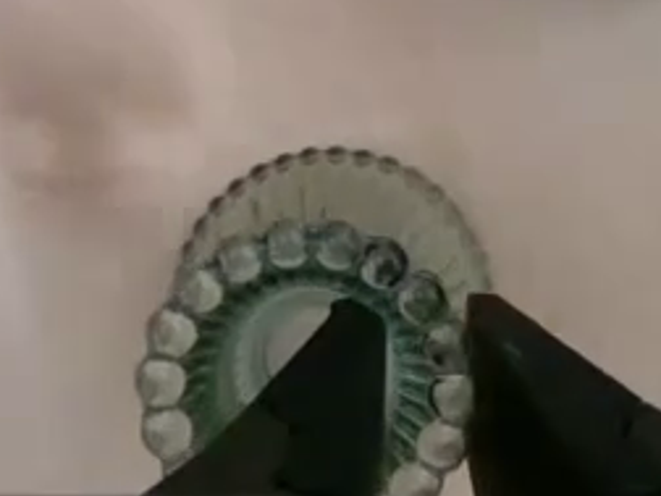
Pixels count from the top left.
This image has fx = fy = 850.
[INFO] the spot at pixel (87, 276) depth estimate: 186 millimeters
[INFO] the spot at pixel (14, 444)–the spot at pixel (87, 276) distance: 40 millimeters
[INFO] the spot at pixel (85, 179) → the spot at pixel (182, 200) length: 22 millimeters
[INFO] camera depth of the spot at pixel (182, 200): 185 millimeters
[INFO] point-to-point distance the spot at pixel (11, 27)–the spot at pixel (224, 140): 53 millimeters
[INFO] farthest of the spot at pixel (281, 426) and the spot at pixel (14, 444): The spot at pixel (14, 444)
